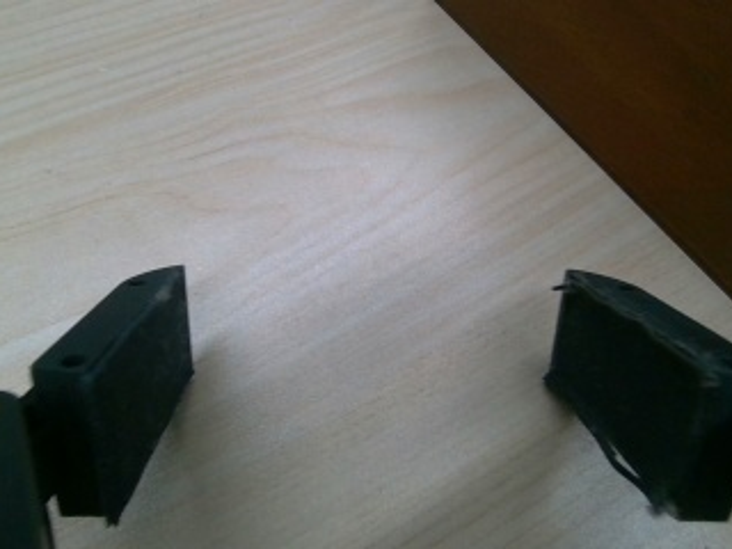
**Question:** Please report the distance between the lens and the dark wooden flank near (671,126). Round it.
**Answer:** 11 centimetres

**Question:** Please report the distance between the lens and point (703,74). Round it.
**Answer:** 10 centimetres

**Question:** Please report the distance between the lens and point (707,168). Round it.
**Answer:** 11 centimetres

